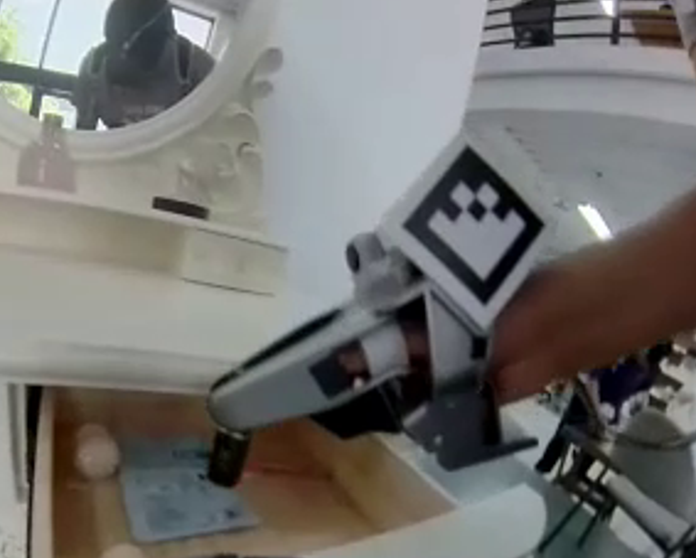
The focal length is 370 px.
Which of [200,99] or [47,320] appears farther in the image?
[200,99]

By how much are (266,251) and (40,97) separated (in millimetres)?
443

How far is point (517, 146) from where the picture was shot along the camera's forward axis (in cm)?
384.7

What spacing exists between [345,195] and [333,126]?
0.152 metres

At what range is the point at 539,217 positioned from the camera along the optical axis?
0.183m

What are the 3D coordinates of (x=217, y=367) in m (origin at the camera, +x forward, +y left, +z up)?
(0.254, 0.094, -0.063)

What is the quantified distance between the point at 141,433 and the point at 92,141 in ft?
1.465

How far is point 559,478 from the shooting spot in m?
2.381

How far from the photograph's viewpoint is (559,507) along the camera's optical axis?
1973 mm

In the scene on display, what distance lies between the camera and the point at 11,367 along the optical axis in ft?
0.529

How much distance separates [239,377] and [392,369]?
7.9 cm

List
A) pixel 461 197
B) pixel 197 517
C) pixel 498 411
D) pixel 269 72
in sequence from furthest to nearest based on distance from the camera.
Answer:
pixel 269 72
pixel 197 517
pixel 498 411
pixel 461 197

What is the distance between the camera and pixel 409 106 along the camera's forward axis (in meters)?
0.953

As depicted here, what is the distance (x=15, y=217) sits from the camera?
0.422m

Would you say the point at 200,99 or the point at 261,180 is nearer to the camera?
the point at 200,99

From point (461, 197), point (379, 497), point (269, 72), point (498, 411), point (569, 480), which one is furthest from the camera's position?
point (569, 480)

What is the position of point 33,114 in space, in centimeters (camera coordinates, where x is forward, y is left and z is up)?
(43.8, 45.2, 29.0)

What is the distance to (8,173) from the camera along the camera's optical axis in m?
0.408

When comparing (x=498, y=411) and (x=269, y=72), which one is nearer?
(x=498, y=411)

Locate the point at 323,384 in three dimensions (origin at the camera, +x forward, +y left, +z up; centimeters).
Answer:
(17.4, 1.0, -5.0)

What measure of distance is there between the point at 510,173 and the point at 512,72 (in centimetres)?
356.5

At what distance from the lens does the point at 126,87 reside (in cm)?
52.7

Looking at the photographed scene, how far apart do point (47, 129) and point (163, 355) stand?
41.8 cm
